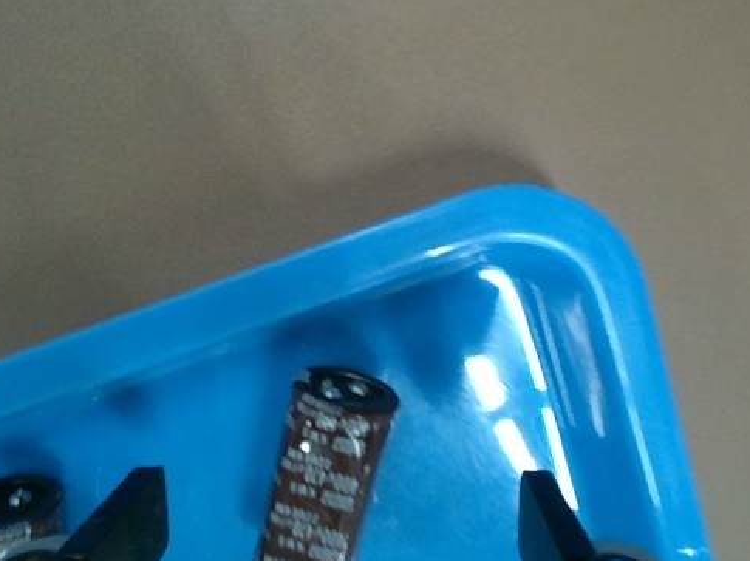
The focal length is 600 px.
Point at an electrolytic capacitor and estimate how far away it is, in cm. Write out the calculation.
Location: (323, 490)
Edges: (276, 478), (368, 502)
Apparent size = sqrt((368 - 276)^2 + (502 - 478)^2) = 95 px
True size ≈ 2.5 cm
Depth = focal length * true size / apparent size = 600 * 2.5 / 95 = 15.8 cm
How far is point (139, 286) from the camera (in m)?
0.167
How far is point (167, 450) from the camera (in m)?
0.176
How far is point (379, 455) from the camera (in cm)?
15.4
